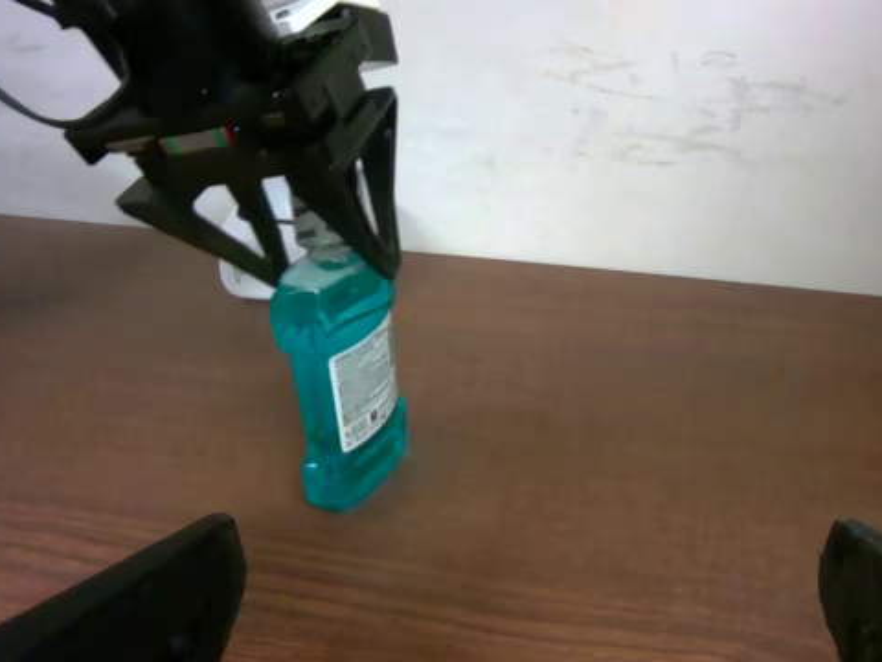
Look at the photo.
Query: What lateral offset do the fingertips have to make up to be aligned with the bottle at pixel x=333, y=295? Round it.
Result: To line the gripper up with the bottle at pixel x=333, y=295, it needs to move 9 centimetres left.
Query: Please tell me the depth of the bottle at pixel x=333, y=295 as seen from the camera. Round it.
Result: The estimated depth of the bottle at pixel x=333, y=295 from the camera is 26 centimetres.
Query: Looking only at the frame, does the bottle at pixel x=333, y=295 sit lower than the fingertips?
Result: No.
